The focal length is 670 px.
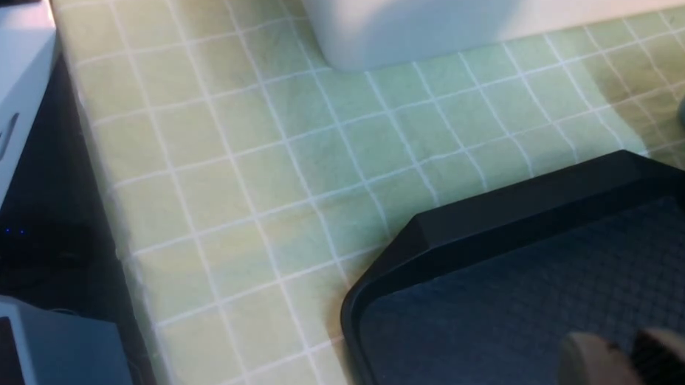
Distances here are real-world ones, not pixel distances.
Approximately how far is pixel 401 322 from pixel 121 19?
0.888 feet

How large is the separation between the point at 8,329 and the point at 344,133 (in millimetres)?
217

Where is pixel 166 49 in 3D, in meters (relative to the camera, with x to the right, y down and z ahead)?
(-0.115, -0.094, 0.447)

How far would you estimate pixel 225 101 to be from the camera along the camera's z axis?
434 mm

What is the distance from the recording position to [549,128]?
454 millimetres

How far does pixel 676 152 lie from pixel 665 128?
0.019 meters

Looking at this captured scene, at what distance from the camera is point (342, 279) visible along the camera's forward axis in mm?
390

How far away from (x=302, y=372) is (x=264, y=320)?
3.5cm

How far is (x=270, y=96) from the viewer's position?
439 millimetres

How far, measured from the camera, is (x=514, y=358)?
0.381 metres

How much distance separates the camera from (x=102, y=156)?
40.7cm

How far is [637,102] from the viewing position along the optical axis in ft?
1.548

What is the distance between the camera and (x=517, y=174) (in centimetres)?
43.2

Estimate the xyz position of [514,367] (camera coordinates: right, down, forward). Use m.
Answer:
(0.099, 0.101, 0.378)

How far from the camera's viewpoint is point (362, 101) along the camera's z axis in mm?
445

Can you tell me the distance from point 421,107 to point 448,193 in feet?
0.217

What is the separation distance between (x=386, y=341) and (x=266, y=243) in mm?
90

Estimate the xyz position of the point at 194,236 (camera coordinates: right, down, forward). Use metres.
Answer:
(-0.085, 0.025, 0.390)
